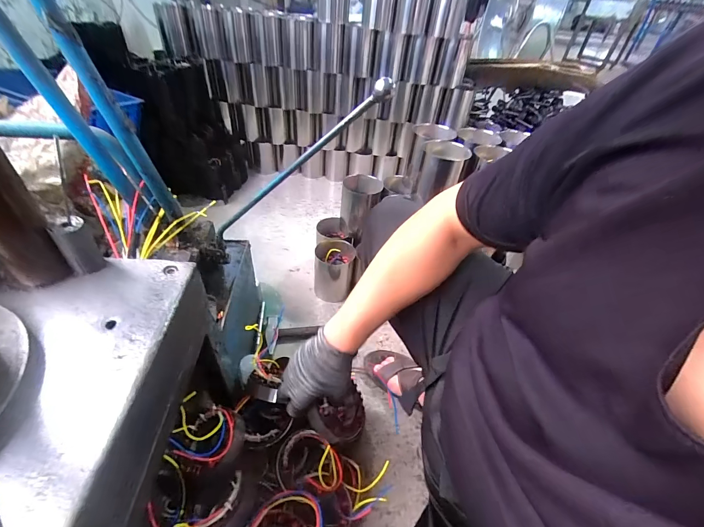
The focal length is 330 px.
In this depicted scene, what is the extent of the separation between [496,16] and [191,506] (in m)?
2.899

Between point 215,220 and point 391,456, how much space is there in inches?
43.96

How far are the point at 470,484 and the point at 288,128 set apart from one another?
1.556 m

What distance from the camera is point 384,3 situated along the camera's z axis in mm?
1121

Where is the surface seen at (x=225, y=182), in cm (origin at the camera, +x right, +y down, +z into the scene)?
(-54.0, -34.6, 139.2)

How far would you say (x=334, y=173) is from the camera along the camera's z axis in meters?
1.647

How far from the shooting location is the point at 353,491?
1.955 ft

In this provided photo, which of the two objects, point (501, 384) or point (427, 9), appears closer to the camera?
point (501, 384)

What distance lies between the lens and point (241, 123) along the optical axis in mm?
1540

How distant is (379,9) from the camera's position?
113.2 centimetres

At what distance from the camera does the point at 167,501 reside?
533mm

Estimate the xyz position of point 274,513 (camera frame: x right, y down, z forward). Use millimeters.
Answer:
(-120, 388, 505)

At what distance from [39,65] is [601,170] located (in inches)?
25.23

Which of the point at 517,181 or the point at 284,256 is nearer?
the point at 517,181

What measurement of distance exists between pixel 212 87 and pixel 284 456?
1389mm

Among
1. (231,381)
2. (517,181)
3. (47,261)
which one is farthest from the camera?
(231,381)

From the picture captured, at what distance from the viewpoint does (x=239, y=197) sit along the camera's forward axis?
1.453 meters

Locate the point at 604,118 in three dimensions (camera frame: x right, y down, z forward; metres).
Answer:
(0.175, -0.100, 0.226)

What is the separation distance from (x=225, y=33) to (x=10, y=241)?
1.209 metres

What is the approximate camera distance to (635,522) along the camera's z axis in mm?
136

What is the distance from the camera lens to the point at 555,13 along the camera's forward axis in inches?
68.62

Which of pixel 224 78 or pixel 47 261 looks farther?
pixel 224 78

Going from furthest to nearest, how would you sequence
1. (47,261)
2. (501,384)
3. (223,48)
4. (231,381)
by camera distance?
1. (223,48)
2. (231,381)
3. (47,261)
4. (501,384)
